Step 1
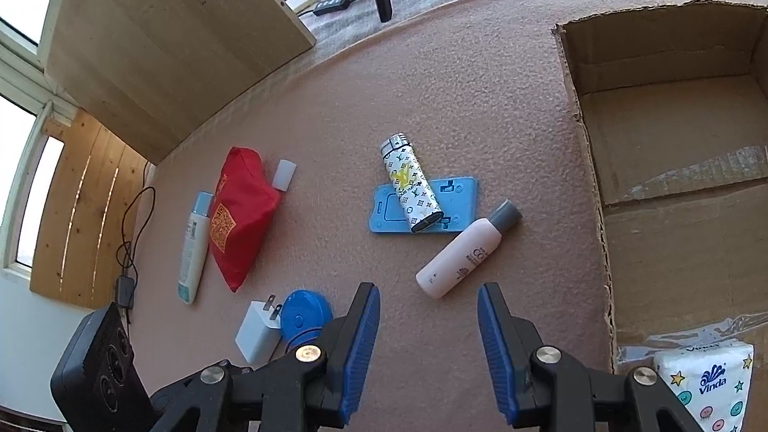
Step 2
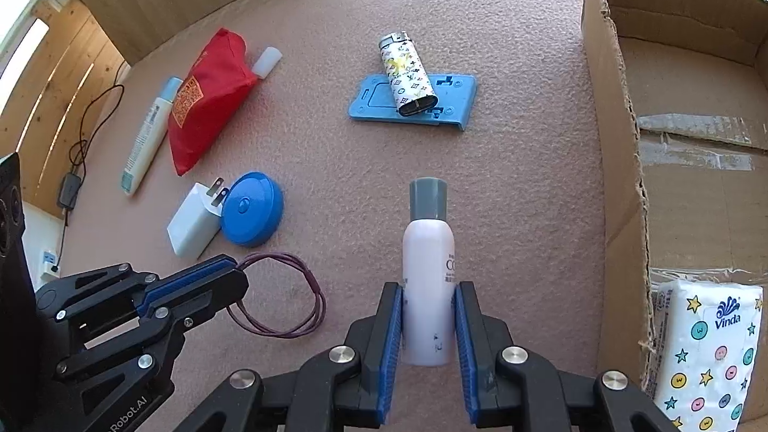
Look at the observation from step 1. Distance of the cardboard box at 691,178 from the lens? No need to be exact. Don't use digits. One hundred forty-six millimetres
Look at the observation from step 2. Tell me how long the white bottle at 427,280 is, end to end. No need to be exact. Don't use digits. Seventy-two millimetres
